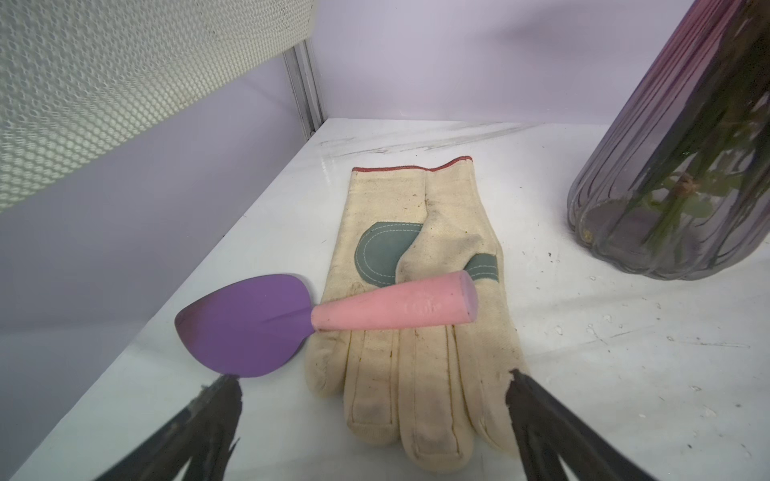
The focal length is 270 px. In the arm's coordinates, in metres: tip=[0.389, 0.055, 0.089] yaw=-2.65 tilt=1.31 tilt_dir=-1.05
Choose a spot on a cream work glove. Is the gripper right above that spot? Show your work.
Cream work glove: at (423, 381)
Going straight down, the gripper lands at: (393, 441)
Gap right in the picture ≈ 0.018 m
Gap up in the picture ≈ 0.023 m
Picture right, in the arm's axes = (cos(yaw), sin(yaw)) = (cos(-2.65), sin(-2.65)) = (-0.882, -0.472)
Picture up, in the arm's axes = (-sin(yaw), cos(yaw)) = (0.472, -0.882)
Move = gap right × picture right + gap up × picture up = 0.018 × (-0.882, -0.472) + 0.023 × (0.472, -0.882) = (-0.005, -0.029) m
Target = tip + move = (0.389, 0.055) + (-0.005, -0.029) = (0.384, 0.026) m
Distance to move = √((-0.005)² + (-0.029)²) = 0.029 m
Lined up (within 0.02 m)? 0.029 ≥ 0.02, so no
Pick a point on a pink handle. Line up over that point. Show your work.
Pink handle: at (434, 301)
Going straight down, the gripper lands at: (393, 441)
Gap right in the picture ≈ 0.026 m
Gap up in the picture ≈ 0.045 m
Picture right, in the arm's axes = (cos(yaw), sin(yaw)) = (cos(-2.65), sin(-2.65)) = (-0.882, -0.472)
Picture up, in the arm's axes = (-sin(yaw), cos(yaw)) = (0.472, -0.882)
Move = gap right × picture right + gap up × picture up = 0.026 × (-0.882, -0.472) + 0.045 × (0.472, -0.882) = (-0.002, -0.052) m
Target = tip + move = (0.389, 0.055) + (-0.002, -0.052) = (0.387, 0.003) m
Distance to move = √((-0.002)² + (-0.052)²) = 0.052 m
Lined up to begin with (within 0.02 m)? 0.052 ≥ 0.02, so no
